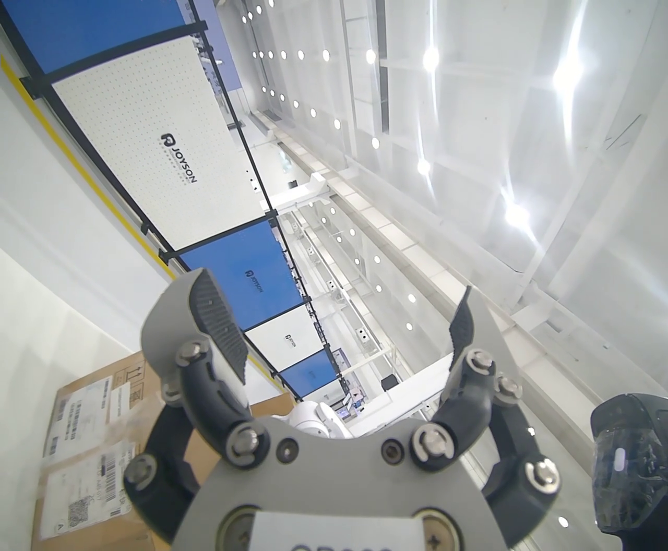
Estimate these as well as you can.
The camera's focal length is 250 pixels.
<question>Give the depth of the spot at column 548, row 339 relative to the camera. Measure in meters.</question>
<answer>4.815 m.</answer>
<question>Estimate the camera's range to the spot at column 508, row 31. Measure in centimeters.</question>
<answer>306.9 cm.</answer>
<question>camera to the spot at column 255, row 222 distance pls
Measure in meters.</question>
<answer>2.608 m.</answer>
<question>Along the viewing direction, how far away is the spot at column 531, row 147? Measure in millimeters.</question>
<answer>3676 mm.</answer>
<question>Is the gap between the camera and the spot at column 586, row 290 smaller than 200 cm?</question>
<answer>No.</answer>
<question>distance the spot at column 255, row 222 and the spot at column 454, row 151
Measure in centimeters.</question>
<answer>429.6 cm.</answer>
